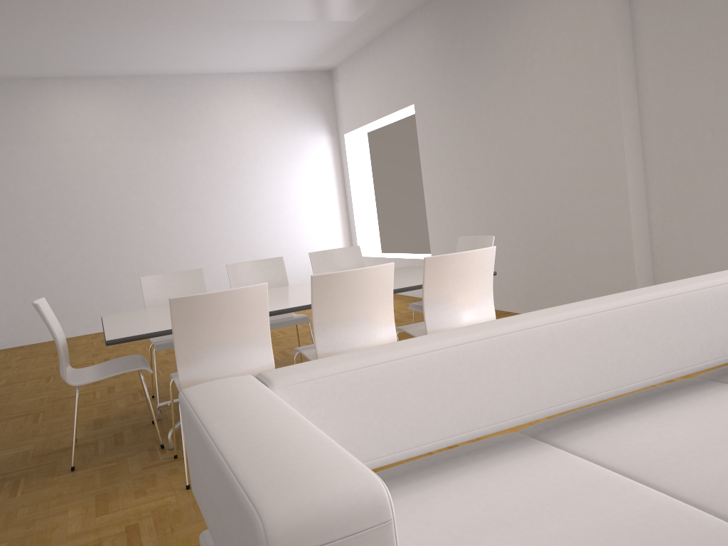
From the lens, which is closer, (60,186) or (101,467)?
(101,467)

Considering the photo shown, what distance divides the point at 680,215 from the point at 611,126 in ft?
2.85

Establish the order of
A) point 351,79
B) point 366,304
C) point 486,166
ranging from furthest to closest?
1. point 351,79
2. point 486,166
3. point 366,304

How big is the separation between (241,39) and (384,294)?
5.48 m

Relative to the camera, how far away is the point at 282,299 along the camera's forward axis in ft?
13.2

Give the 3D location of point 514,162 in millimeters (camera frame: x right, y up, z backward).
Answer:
(1465, 948, -6140)

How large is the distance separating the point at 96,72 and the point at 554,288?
6570 mm

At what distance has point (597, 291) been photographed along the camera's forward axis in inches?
211

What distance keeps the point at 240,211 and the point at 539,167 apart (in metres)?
5.07

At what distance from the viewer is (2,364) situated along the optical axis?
7.12m

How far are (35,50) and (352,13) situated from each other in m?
3.68

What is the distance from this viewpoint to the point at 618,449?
163 centimetres

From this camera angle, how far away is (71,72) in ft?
27.3

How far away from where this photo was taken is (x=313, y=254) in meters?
5.35

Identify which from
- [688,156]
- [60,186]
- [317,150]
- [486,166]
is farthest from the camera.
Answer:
[317,150]

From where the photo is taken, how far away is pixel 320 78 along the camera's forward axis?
996 centimetres

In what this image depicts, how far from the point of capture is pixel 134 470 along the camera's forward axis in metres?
3.34

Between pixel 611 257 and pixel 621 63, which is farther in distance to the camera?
pixel 611 257

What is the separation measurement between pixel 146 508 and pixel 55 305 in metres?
6.51

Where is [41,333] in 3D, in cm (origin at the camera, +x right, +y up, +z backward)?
(-433, -98, -846)

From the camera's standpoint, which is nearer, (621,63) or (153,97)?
(621,63)

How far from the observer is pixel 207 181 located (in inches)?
366

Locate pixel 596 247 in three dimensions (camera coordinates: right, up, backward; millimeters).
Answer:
(1954, 107, -5307)
